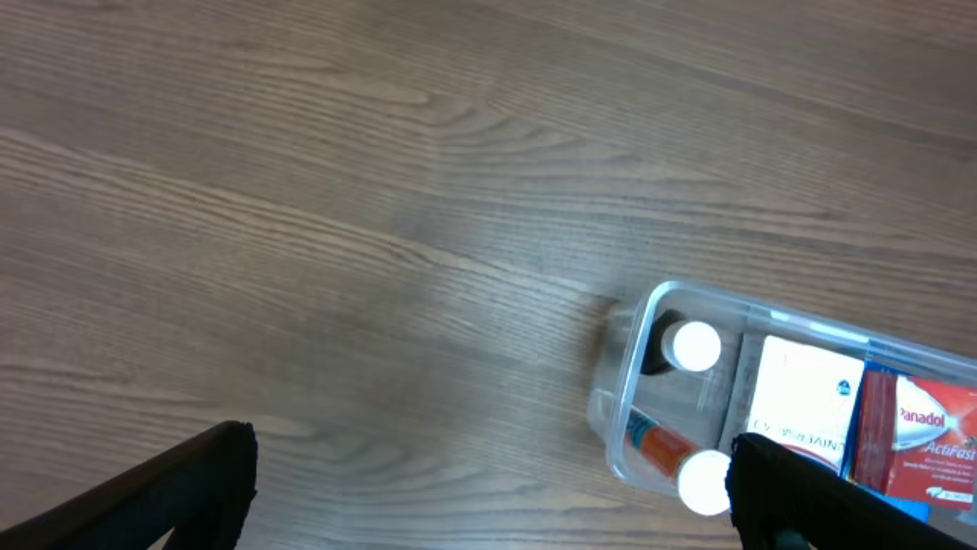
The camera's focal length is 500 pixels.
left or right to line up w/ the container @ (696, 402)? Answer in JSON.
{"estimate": "right"}

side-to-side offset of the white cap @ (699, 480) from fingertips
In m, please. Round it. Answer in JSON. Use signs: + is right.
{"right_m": 0.11}

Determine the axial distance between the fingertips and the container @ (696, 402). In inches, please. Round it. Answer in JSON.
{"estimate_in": 10}

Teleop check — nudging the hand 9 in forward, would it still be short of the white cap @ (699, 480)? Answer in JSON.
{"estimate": false}

